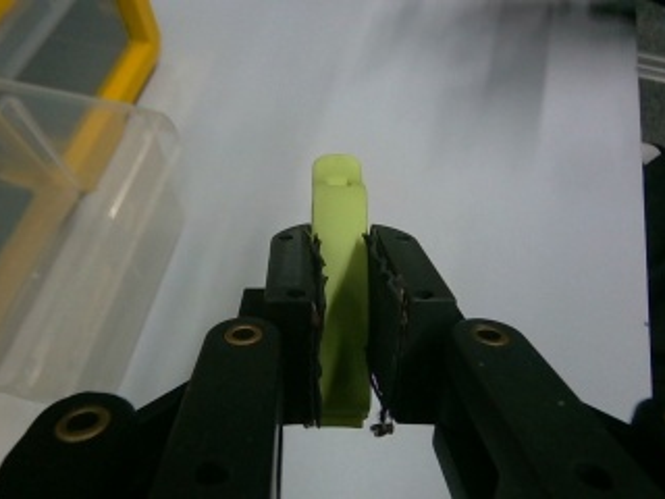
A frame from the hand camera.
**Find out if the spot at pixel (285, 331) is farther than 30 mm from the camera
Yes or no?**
yes

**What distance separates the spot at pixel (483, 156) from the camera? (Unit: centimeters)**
30.2 cm

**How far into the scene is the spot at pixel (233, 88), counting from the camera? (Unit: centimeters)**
31.8 cm

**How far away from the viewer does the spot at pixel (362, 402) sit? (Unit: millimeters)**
88 mm

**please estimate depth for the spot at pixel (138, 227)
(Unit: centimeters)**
18.7 cm

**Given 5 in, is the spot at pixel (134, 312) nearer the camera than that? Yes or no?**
no

